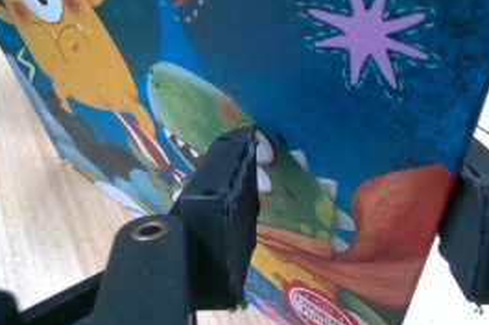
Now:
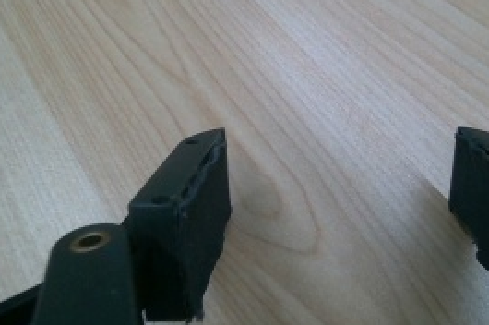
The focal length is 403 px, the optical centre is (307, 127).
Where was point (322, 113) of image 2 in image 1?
out of view
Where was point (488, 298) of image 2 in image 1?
out of view
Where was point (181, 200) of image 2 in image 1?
on the gripper
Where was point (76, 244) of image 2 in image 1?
on the gripper
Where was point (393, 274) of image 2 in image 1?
out of view
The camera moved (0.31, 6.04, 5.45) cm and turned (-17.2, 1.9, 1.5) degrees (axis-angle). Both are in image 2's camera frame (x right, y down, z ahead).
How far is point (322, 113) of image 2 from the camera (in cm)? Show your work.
Same point in image 1: out of view, so can't triangulate
Estimated depth ≈ 12.4 cm
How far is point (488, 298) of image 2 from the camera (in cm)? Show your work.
Same point in image 1: out of view, so can't triangulate
Estimated depth ≈ 9.8 cm
